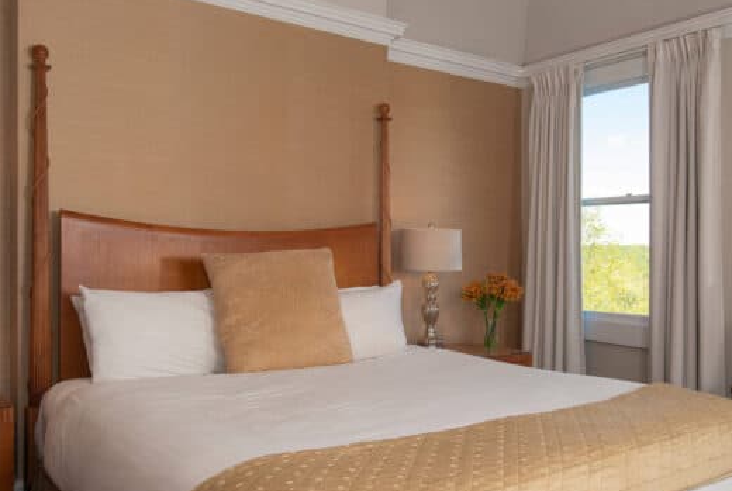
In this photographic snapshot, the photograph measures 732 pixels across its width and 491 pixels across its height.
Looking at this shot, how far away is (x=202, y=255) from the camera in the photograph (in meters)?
3.37

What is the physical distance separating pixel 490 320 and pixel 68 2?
320 centimetres

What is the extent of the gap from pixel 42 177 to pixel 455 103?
2.72 metres

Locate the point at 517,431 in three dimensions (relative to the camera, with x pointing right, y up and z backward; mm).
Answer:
(403, -494, -1810)

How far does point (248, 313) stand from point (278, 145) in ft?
3.99

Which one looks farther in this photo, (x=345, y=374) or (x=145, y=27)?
(x=145, y=27)

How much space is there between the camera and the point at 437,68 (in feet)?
15.3

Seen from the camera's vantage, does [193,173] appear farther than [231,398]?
Yes

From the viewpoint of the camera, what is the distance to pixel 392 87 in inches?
174

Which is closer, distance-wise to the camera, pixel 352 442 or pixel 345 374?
pixel 352 442

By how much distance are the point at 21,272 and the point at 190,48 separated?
4.40 ft

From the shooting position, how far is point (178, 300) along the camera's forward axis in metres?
3.01

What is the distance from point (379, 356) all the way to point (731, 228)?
2.15 metres

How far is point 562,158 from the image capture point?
4666mm

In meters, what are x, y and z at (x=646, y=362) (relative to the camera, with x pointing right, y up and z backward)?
(1.76, -0.73, -4.23)

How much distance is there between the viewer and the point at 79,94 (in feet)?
10.6

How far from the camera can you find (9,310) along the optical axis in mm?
3194

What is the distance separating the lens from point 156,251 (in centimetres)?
331

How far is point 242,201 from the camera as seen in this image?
370cm

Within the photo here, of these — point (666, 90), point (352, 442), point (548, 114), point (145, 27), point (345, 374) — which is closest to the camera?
point (352, 442)

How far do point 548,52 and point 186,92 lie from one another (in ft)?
8.60

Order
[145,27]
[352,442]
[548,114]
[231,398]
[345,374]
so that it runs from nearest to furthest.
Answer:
[352,442] → [231,398] → [345,374] → [145,27] → [548,114]

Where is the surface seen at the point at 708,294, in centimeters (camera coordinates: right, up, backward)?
(190, -27, -374)
